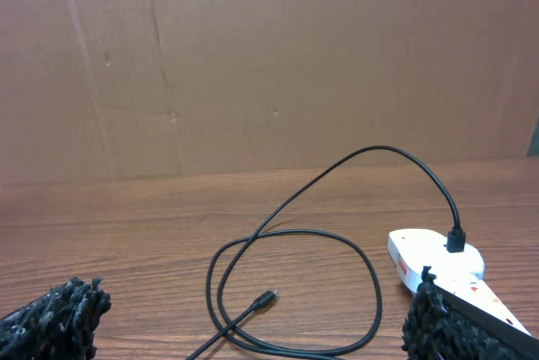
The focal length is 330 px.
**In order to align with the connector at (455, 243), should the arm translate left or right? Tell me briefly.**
The connector at (455, 243)? right.

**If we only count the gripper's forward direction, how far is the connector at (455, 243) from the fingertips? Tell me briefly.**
Looks like 16 centimetres.

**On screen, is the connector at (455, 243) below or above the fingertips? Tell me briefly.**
The connector at (455, 243) appears above the fingertips in the picture.

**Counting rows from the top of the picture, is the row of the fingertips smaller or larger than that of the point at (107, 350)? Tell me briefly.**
The row number is smaller for the fingertips.

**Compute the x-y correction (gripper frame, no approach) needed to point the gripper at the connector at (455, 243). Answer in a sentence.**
Go 18 centimetres right and 10 centimetres down.

